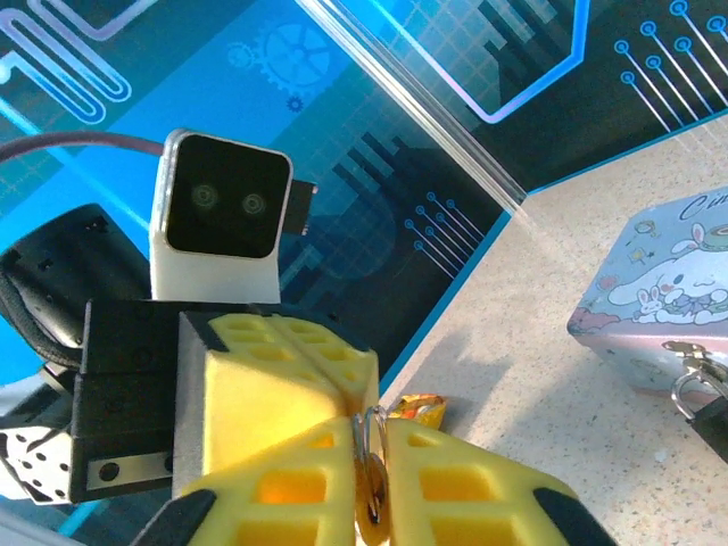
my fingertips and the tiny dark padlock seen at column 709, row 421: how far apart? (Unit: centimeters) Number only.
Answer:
25.2
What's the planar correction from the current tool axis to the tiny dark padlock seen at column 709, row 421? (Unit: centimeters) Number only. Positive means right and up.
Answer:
19.2, -11.1
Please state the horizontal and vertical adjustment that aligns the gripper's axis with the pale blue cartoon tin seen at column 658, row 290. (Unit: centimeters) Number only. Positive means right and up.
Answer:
18.5, -6.0
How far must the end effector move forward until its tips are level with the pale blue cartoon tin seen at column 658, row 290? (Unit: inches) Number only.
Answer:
7.2
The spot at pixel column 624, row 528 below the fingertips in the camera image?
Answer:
yes
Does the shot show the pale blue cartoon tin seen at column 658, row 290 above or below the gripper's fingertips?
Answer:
above
